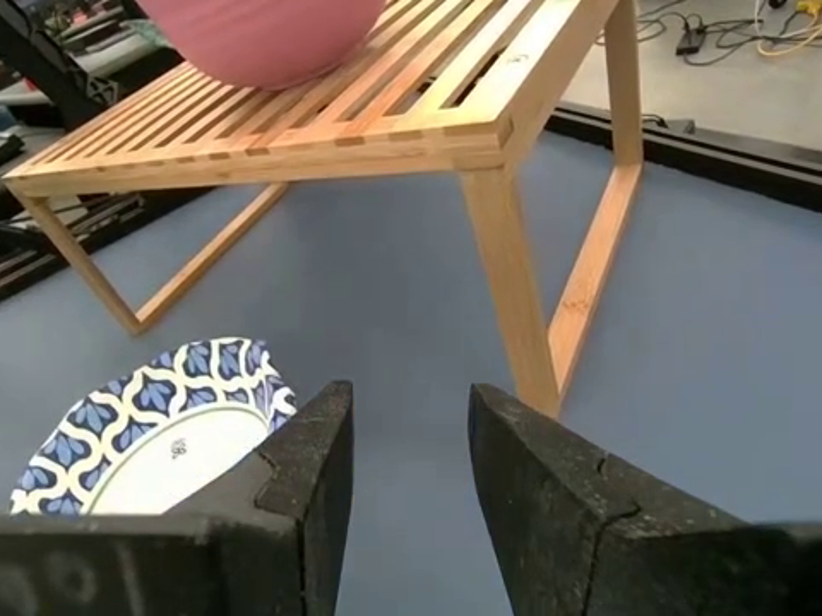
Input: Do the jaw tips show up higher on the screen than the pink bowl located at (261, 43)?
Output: no
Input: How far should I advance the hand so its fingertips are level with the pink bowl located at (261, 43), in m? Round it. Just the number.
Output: 0.21
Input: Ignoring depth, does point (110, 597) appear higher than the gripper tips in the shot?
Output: no
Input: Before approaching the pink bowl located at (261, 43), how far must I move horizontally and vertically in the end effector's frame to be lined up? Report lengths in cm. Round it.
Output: left 6; up 8
